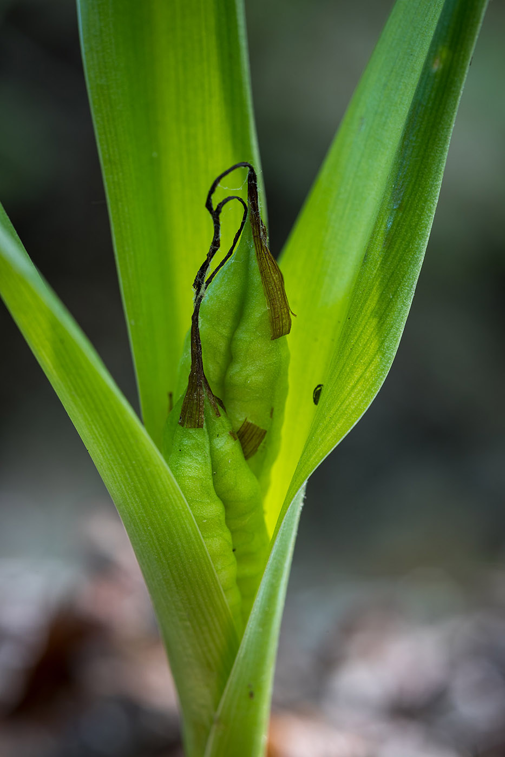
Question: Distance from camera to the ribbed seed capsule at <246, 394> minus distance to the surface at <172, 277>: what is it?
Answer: -2.2cm

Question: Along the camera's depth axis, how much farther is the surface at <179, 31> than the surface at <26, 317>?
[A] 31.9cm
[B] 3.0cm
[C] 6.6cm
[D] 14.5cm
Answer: B

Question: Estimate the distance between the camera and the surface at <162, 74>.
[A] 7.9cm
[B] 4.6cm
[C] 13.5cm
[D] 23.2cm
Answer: C

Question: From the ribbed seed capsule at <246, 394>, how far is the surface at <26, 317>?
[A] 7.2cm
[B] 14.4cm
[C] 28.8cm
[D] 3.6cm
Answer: D

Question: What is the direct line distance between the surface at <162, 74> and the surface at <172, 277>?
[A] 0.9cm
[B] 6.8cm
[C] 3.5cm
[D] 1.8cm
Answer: C

